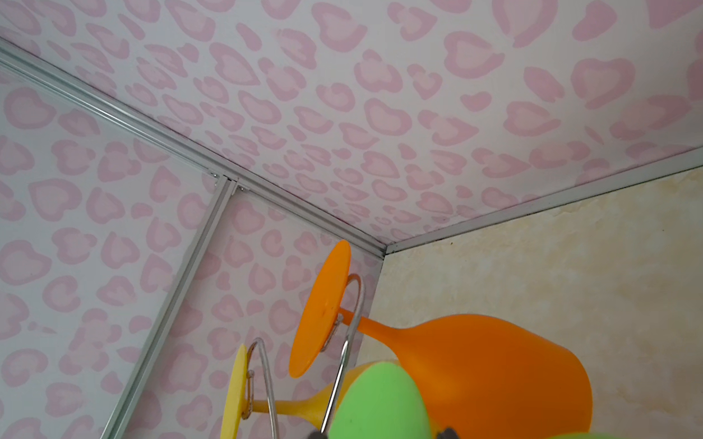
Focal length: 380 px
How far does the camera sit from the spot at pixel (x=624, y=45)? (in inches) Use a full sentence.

The z-distance from the camera to the spot at pixel (x=624, y=45) is 13.3 inches.

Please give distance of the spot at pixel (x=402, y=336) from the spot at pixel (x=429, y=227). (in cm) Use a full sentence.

The vector from the spot at pixel (x=402, y=336) to the spot at pixel (x=429, y=227) has a length of 58.2 centimetres.

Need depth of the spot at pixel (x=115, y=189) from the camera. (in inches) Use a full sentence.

In camera coordinates, the spot at pixel (x=115, y=189) has a depth of 29.9 inches.

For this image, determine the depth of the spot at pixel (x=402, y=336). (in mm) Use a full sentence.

The camera is separated from the spot at pixel (x=402, y=336) by 227 millimetres.

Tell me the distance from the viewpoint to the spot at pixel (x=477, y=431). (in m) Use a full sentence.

From the lens, the spot at pixel (x=477, y=431) is about 0.217 metres away.

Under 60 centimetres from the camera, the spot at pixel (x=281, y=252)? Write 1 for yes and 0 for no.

0

